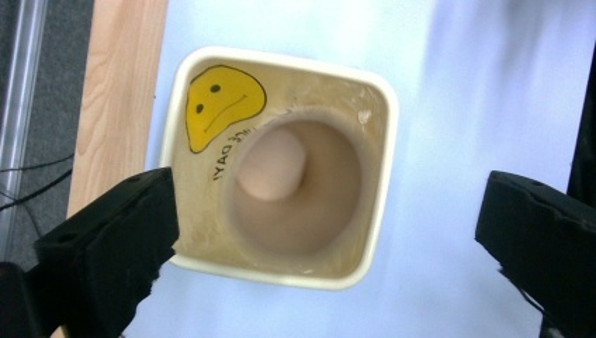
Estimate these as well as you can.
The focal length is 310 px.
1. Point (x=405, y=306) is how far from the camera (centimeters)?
around 36.4 cm
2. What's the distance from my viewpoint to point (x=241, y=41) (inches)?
around 13.9 in
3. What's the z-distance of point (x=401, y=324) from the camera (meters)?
around 0.365 m
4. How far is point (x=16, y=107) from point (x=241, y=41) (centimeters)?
around 107.3 cm
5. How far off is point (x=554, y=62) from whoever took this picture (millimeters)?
around 357 mm
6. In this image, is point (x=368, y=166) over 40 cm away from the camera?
no
